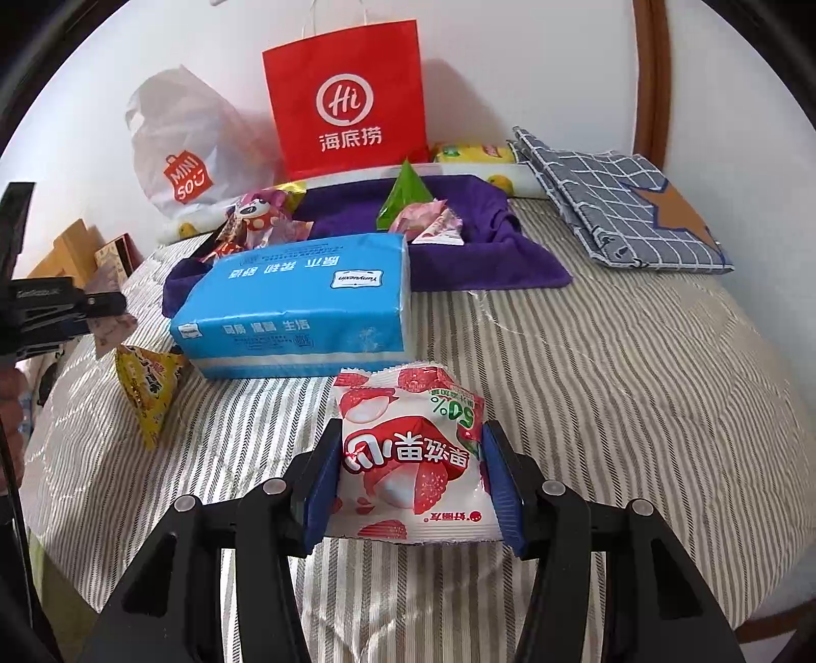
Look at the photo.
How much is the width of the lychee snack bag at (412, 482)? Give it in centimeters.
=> 4.7 cm
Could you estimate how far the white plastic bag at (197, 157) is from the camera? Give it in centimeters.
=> 33.6 cm
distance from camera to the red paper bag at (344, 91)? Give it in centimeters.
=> 32.4 cm
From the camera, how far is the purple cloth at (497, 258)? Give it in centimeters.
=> 22.9 cm
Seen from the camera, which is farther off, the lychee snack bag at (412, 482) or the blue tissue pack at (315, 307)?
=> the blue tissue pack
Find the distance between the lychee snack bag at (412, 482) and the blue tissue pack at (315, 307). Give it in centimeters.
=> 10.1 cm
